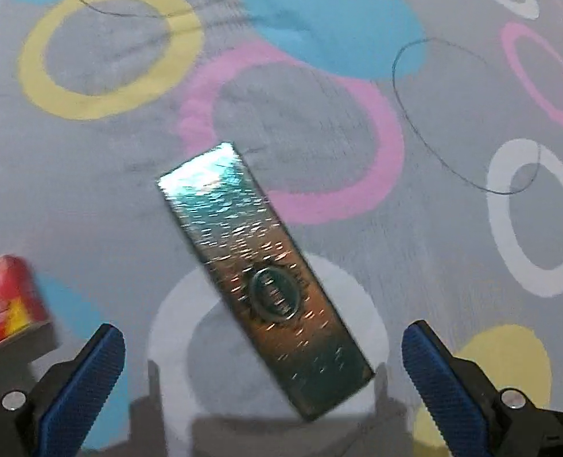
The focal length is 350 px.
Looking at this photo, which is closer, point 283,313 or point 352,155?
point 283,313

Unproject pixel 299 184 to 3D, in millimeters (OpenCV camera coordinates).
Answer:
(8, -20, 161)

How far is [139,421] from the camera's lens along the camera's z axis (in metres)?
0.134

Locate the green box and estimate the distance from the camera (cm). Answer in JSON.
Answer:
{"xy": [265, 280], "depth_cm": 13.6}

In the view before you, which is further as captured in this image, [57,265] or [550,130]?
[550,130]

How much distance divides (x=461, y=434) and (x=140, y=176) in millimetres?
156

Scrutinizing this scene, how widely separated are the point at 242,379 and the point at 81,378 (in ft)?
0.262

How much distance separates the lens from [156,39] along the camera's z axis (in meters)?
0.162

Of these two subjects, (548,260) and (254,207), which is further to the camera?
(548,260)

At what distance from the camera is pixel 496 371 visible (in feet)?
0.536

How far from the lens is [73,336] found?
0.134 metres

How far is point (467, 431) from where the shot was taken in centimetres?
6.8

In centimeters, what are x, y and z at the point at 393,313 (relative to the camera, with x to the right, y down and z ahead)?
(5.3, 4.0, 15.9)

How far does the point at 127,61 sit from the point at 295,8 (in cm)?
9.9

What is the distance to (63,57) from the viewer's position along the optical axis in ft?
0.497

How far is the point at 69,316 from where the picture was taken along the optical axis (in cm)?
13.5

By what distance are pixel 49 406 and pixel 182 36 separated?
0.178 metres

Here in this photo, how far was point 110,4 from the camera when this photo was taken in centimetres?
16.0
